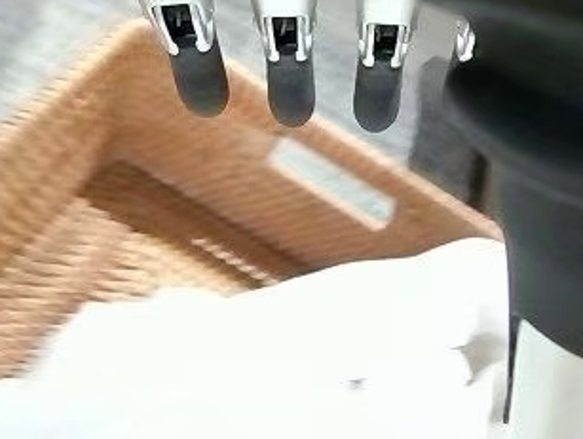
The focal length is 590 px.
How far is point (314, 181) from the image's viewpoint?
13.51 inches

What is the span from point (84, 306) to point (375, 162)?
0.584ft

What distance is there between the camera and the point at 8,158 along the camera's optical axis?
266 millimetres

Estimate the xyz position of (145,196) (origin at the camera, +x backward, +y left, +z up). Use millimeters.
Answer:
(-384, 90, 15)

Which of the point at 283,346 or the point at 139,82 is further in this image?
the point at 139,82

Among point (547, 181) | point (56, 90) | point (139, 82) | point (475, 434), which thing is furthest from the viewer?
point (139, 82)

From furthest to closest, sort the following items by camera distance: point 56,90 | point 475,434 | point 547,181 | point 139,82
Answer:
point 139,82 > point 56,90 > point 475,434 > point 547,181

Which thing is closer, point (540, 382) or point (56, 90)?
point (540, 382)

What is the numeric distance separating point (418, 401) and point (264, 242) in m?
0.173

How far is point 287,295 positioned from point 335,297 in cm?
2.1

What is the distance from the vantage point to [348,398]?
233 mm

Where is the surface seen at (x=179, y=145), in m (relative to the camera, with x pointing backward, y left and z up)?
(-0.359, 0.064, 0.045)

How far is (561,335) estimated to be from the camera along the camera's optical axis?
0.058m

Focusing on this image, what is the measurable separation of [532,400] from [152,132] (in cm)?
32.0

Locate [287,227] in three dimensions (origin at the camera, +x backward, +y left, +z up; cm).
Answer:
(-36.8, 0.0, -0.4)

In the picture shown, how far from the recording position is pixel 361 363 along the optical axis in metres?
0.239

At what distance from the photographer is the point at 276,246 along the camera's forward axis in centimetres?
38.0

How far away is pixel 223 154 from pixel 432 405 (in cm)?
19.1

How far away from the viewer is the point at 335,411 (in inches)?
9.10

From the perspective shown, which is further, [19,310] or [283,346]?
[19,310]

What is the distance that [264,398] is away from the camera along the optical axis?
0.236 metres

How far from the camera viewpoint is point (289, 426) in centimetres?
23.0

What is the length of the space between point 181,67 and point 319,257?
0.226m
